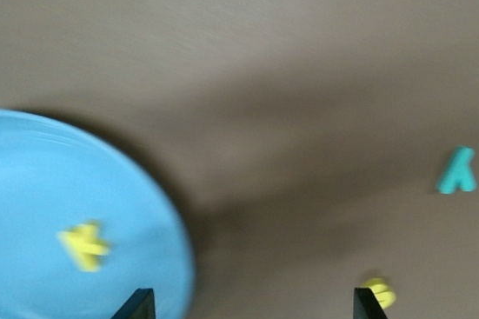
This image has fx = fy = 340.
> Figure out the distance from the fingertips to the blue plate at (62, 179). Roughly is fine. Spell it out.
fifteen centimetres
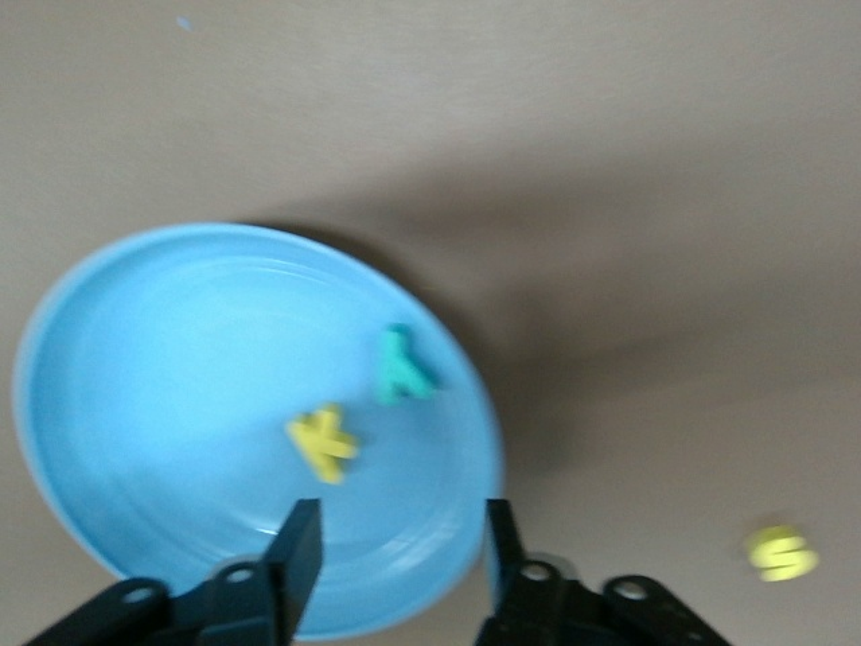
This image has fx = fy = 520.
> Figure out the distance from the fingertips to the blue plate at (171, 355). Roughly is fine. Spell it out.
thirteen centimetres
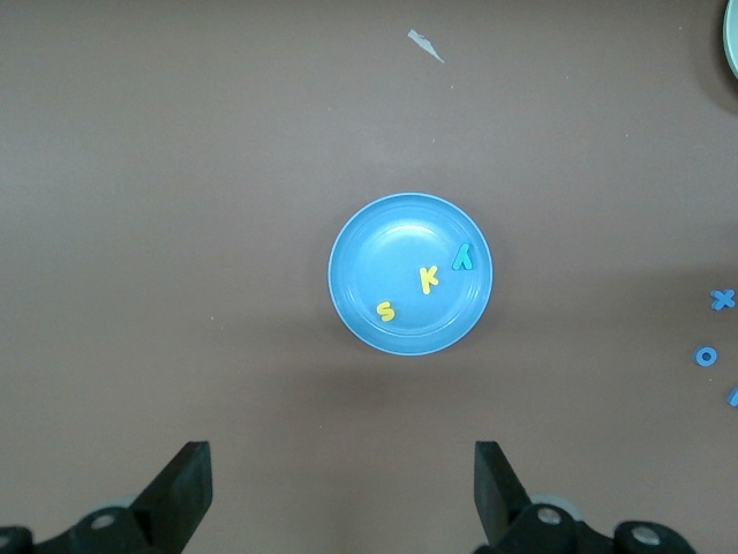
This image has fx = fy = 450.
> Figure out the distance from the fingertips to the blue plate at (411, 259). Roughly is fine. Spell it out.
forty centimetres
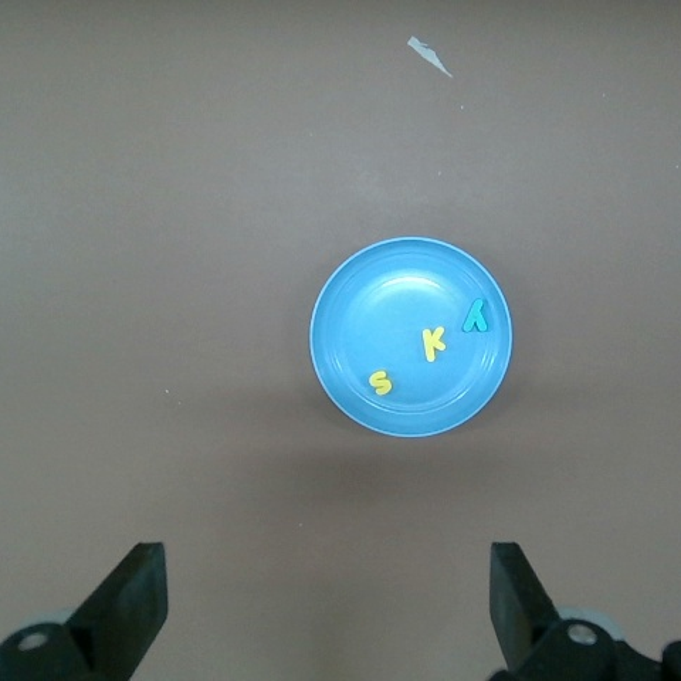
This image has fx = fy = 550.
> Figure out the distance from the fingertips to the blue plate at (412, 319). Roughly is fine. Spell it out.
forty centimetres
